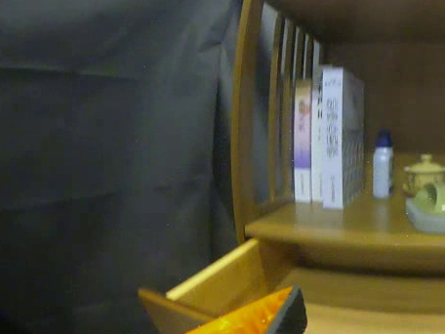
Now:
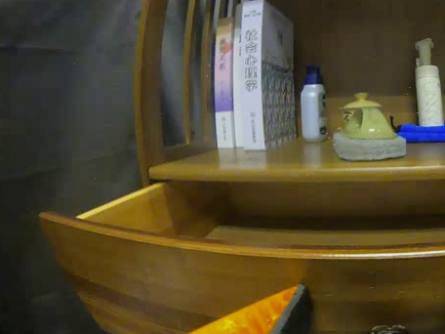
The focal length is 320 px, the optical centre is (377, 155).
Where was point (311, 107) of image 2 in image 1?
[382, 170]
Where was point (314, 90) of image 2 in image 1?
[385, 154]
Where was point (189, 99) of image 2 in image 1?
[272, 154]
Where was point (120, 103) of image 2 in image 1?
[185, 134]
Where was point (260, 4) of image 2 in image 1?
[339, 73]
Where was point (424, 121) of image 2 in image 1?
out of view
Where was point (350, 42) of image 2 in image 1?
[416, 101]
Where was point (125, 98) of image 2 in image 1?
[190, 129]
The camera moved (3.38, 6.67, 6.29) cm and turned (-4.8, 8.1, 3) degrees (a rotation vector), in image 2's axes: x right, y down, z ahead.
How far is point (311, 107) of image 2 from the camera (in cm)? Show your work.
In image 1: (382, 170)
Lens distortion: too large to triangulate
Depth ≈ 49.1 cm
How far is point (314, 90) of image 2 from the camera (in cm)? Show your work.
In image 1: (385, 154)
Lens distortion: too large to triangulate
Depth ≈ 48.8 cm
